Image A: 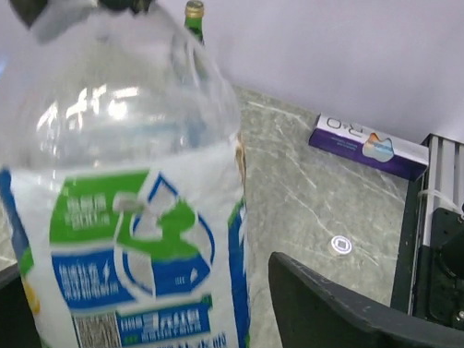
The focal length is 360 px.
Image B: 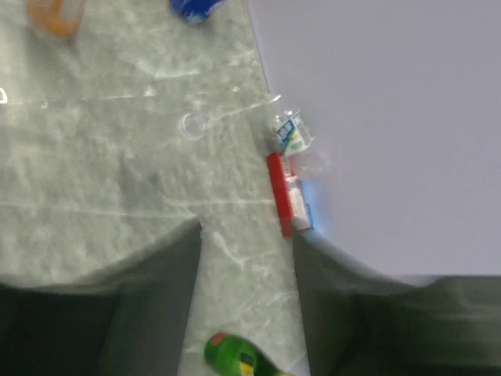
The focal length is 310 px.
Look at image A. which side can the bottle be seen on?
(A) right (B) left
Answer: B
